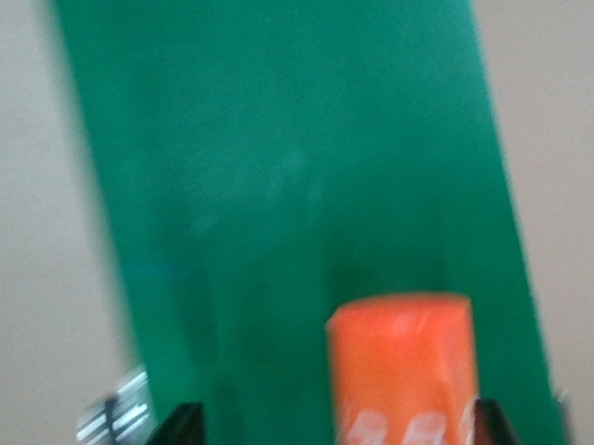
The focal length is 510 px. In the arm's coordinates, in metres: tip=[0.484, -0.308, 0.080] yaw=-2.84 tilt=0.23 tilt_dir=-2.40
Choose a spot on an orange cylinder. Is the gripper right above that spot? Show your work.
Orange cylinder: pixel (401, 429)
Going straight down, the gripper lands at: (341, 417)
Gap right in the image ≈ 0.016 m
Gap up in the image ≈ 0.000 m
Image right, in the arm's axes = (cos(yaw), sin(yaw)) = (cos(-2.84), sin(-2.84)) = (-0.955, -0.297)
Image up, in the arm's axes = (-sin(yaw), cos(yaw)) = (0.297, -0.955)
Move = gap right * image right + gap up * image up = 0.016 * (-0.955, -0.297) + 0.000 * (0.297, -0.955) = (-0.015, -0.005) m
Target = tip + move = (0.484, -0.308) + (-0.015, -0.005) = (0.469, -0.313) m
Distance to move = sqrt((-0.015)^2 + (-0.005)^2) = 0.016 m
Lined up (within 0.02 m)? 0.016 < 0.02, so yes
